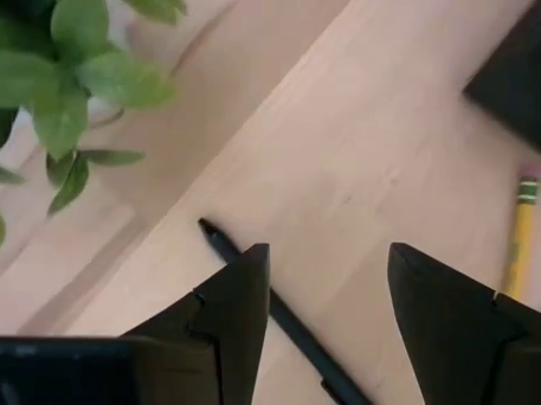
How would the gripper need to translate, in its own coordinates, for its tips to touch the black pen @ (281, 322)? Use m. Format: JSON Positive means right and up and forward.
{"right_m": -0.012, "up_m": -0.071, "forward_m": 0.064}
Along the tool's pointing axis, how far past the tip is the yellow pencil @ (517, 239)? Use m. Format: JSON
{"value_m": 0.077}
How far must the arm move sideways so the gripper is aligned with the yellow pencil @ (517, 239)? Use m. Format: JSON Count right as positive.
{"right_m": 0.108}
